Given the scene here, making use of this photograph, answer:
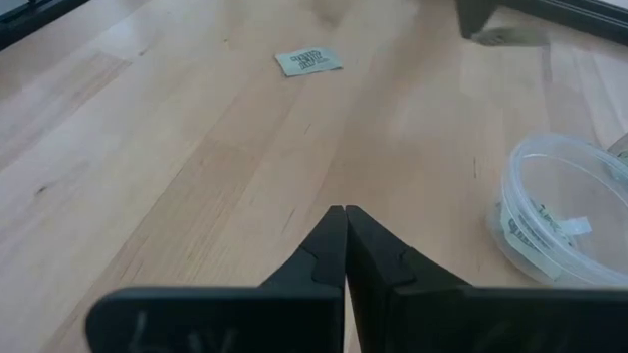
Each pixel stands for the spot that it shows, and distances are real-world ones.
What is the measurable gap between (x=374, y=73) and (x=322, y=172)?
0.457 feet

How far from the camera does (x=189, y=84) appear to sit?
10.73 inches

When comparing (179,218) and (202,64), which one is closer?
(179,218)

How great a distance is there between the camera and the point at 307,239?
0.079 m

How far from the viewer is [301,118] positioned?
0.893 feet

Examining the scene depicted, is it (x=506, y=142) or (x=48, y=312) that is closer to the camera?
(x=48, y=312)

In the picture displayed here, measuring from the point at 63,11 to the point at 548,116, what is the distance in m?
0.485

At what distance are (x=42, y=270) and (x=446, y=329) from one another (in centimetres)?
21.5

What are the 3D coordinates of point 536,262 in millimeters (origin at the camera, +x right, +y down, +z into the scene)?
(140, 54, 205)

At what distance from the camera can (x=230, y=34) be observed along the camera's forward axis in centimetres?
32.4

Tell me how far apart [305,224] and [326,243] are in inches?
5.54

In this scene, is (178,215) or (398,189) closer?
(178,215)

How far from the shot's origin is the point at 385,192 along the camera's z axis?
243 millimetres

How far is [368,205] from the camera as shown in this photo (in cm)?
23.3

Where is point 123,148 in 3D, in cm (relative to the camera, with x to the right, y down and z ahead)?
(-13.4, -2.0, 22.6)

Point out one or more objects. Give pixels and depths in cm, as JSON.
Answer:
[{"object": "whitish bin", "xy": [558, 212], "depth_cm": 25.4}, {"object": "loose sachet", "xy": [308, 61], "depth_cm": 31.7}]

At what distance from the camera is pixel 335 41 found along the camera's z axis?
1.139 feet

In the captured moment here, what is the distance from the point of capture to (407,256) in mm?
71
